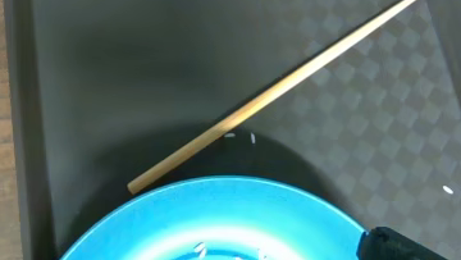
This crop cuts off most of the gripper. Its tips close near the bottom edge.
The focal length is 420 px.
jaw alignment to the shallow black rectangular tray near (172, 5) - left 0.1 inches and up 0.4 inches
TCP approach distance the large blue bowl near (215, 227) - 4.4 inches
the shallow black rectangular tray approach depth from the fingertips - 8.2 inches
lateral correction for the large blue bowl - right
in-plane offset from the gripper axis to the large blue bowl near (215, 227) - right 0.9 inches and down 3.8 inches
